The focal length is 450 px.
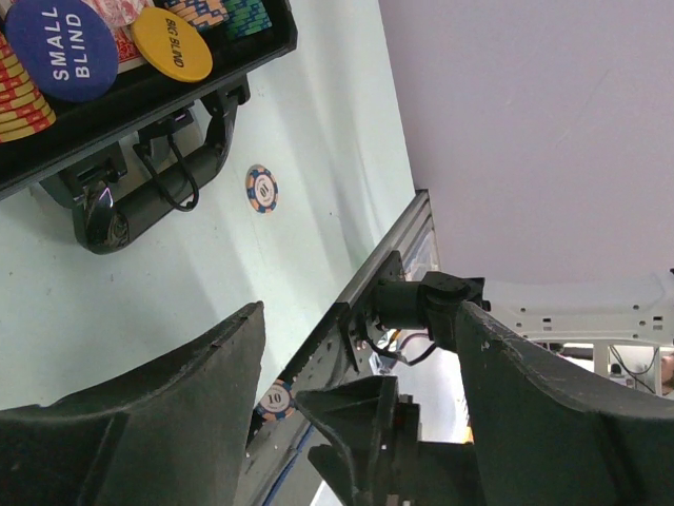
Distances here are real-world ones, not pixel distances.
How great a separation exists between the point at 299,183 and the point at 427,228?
1.382 ft

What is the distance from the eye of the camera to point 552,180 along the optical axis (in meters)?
0.72

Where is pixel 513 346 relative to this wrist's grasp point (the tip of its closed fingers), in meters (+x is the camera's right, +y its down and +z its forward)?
(0.032, 0.002, -0.050)

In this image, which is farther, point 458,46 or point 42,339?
point 458,46

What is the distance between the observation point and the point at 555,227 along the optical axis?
75.3 cm

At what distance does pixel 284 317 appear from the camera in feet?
1.39

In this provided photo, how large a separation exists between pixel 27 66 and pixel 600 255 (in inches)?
31.51

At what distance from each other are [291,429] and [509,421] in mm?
363

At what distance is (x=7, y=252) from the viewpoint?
0.23 m

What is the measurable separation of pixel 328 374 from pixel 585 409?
441 millimetres

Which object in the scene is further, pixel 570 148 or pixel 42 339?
pixel 570 148

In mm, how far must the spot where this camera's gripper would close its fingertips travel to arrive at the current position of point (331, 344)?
356

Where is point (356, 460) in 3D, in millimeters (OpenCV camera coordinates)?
(13, 134, 292)

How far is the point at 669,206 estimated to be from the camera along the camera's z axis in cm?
66.3

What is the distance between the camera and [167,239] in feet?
1.02

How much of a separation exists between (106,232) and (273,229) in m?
0.18

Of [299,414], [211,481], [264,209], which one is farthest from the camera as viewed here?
[299,414]

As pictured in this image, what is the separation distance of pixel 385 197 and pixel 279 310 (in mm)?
308

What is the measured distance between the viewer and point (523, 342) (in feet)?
0.33

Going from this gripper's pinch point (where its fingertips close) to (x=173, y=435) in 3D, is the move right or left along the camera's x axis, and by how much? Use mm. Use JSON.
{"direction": "left", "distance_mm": 35}

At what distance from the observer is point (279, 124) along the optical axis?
16.91 inches

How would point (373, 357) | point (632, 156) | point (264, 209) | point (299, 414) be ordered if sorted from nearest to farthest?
point (264, 209), point (299, 414), point (373, 357), point (632, 156)

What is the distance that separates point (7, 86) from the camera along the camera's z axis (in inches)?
7.26

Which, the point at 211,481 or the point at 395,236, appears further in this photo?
the point at 395,236

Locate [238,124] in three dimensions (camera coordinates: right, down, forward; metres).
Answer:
(-0.080, -0.105, 0.376)

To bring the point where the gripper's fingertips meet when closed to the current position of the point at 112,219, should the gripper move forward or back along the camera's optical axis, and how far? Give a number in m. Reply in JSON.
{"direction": "forward", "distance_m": 0.095}

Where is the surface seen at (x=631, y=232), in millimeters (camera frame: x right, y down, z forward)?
(479, -34, 705)
